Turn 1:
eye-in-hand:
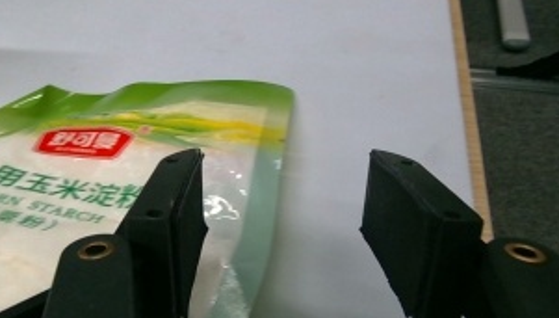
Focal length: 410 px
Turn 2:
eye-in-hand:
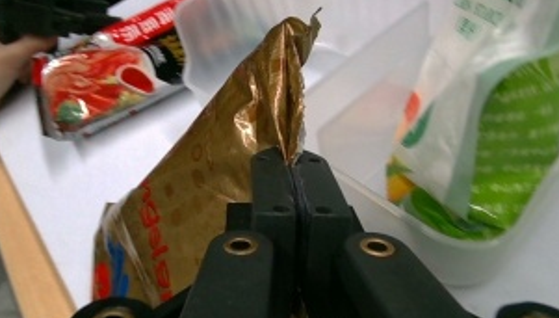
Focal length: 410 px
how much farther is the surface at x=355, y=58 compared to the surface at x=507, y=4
73 mm more distance.
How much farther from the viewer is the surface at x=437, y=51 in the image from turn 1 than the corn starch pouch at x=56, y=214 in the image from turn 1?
Close to 92 mm.
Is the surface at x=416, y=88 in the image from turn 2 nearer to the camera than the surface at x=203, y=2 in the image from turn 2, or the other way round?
I'd say the surface at x=416, y=88 in the image from turn 2.
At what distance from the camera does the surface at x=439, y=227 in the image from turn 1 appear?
Depth: 74 mm.
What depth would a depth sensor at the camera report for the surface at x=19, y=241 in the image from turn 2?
Depth: 283 mm.
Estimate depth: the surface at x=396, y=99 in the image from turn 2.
Roughly 225 mm.
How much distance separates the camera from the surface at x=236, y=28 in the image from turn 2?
Maybe 307 mm.
